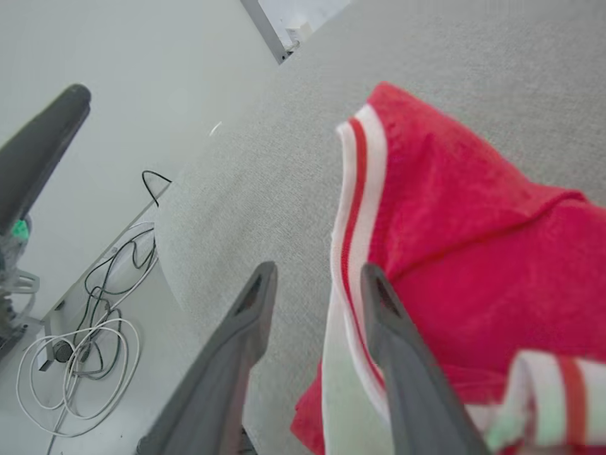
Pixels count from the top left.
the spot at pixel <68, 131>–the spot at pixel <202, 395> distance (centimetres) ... 15.6
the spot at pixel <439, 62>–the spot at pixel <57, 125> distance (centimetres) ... 25.8
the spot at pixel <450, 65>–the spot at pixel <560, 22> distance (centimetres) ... 7.2
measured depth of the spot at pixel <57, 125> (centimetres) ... 15.7
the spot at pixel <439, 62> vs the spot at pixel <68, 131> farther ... spot at pixel <439, 62>
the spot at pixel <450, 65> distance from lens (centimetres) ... 23.8
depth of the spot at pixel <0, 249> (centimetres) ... 14.6
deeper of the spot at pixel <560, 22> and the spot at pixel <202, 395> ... spot at pixel <560, 22>
